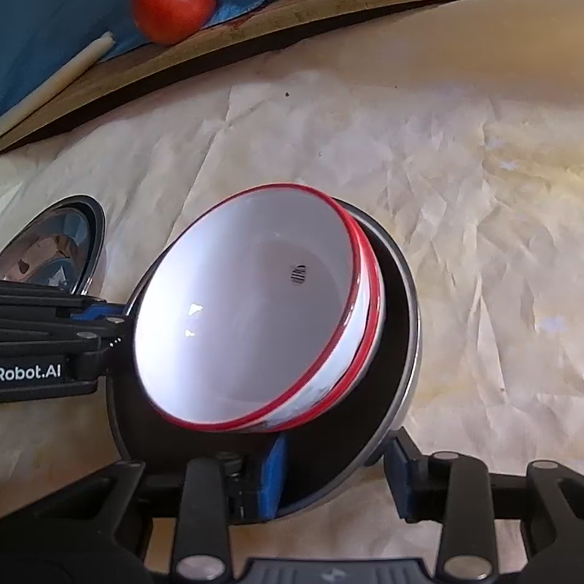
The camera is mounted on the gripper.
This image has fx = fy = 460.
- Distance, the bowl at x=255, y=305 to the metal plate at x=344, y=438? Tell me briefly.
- Straight line: 0.057 m.
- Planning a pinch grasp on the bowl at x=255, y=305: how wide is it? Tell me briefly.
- About 0.079 m across.
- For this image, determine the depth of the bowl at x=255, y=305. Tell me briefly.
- 0.153 m or so.
